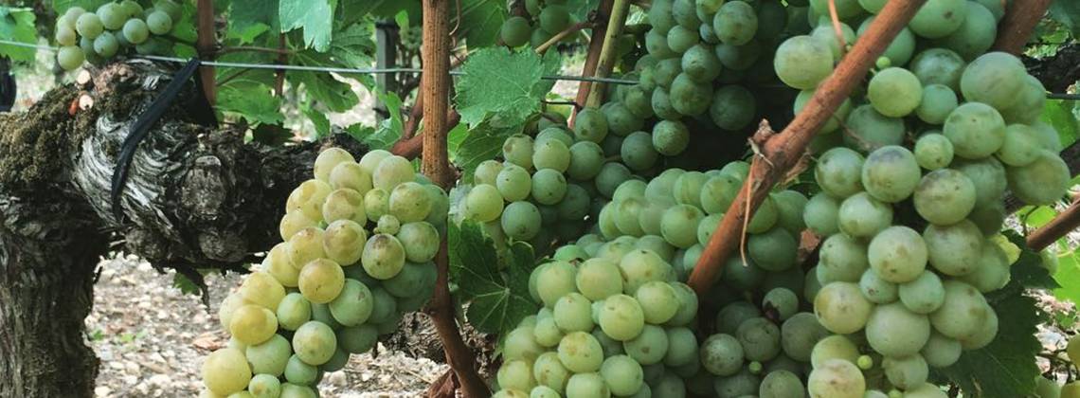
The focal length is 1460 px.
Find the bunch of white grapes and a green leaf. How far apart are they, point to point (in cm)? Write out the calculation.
Bunch of white grapes: at (698, 217), depth ~ 48.9 cm
Green leaf: at (488, 278), depth ~ 54.6 cm
Difference in the image plane ~ 7.6 cm
Depth difference = 54.6 - 48.9 = 5.7 cm
Total distance = sqrt(difference in the image plane**2 + depth difference**2) = sqrt(7.6**2 + 5.7**2) = 9.5 cm
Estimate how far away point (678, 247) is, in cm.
49.5
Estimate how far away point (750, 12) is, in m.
0.509
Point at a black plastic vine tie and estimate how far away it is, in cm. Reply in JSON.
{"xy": [144, 130], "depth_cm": 79.2}
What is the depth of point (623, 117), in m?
0.581
